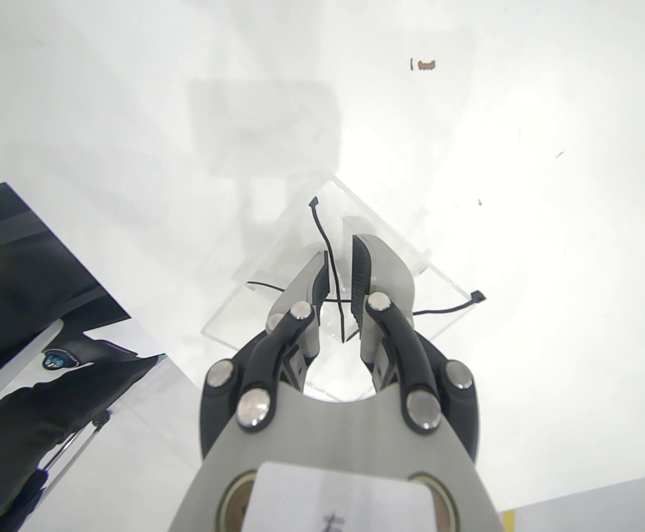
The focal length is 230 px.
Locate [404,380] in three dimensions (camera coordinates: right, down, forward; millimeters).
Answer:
(17, 37, 62)

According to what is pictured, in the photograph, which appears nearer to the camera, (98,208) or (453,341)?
(98,208)

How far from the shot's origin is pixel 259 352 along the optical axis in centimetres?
7.1

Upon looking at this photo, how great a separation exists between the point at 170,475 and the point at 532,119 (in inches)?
86.52

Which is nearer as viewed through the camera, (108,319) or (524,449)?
(524,449)

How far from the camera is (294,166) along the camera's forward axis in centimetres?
12.0

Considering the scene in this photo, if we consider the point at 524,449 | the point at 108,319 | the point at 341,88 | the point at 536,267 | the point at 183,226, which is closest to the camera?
the point at 341,88

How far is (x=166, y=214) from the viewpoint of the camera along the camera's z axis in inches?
4.91

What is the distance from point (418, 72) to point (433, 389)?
131 millimetres

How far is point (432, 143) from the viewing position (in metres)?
0.120

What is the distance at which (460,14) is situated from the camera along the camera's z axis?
0.100 metres

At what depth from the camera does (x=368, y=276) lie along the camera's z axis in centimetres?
9.6

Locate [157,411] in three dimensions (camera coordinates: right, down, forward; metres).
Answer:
(-0.940, 0.831, 1.145)

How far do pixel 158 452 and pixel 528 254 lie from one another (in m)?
1.968

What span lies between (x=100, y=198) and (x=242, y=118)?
89 millimetres

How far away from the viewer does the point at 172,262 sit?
0.136 meters

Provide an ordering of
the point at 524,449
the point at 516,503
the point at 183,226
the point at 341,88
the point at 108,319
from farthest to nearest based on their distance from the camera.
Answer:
the point at 108,319 > the point at 516,503 > the point at 524,449 > the point at 183,226 > the point at 341,88

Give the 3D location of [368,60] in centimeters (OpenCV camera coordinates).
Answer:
(1.2, -8.7, 10.4)

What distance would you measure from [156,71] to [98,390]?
2.952 feet

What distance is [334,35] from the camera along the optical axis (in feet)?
0.327

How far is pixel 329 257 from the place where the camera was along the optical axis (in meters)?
0.141

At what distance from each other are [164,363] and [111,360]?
55.8cm
